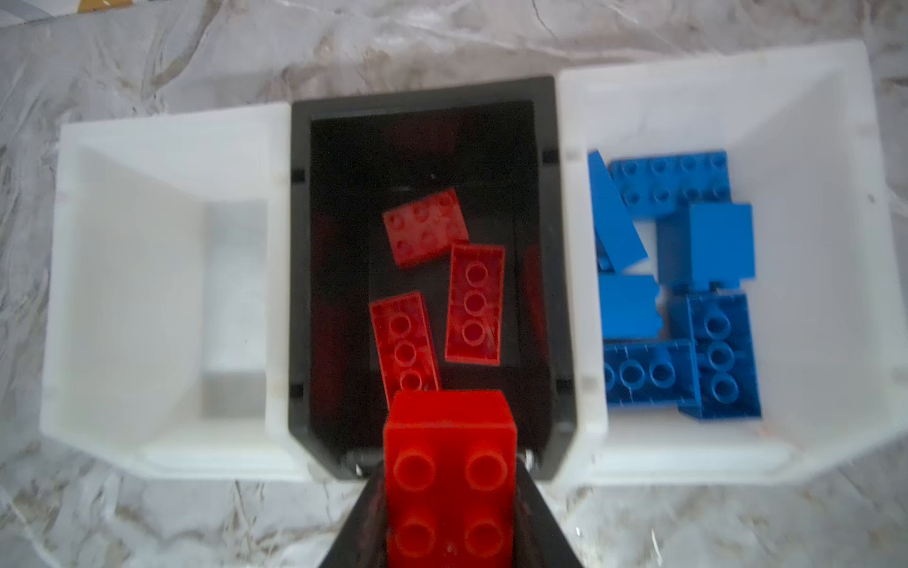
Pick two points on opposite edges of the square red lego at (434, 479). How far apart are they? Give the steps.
True size ≈ 3.0 cm
Edge pixels: (385, 479), (514, 479)
Size in pixels = 514 − 385 = 129 px
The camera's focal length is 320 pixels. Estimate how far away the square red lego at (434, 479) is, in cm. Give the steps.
Depth = focal length × true size ÷ size in pixels = 320 × 3.0 ÷ 129 = 7.4 cm
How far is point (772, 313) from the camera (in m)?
0.159
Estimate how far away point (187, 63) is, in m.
0.245
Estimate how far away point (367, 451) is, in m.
0.168
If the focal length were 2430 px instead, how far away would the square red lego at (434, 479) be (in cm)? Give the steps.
Depth = focal length × true size ÷ size in pixels = 2430 × 3.0 ÷ 129 = 56.5 cm
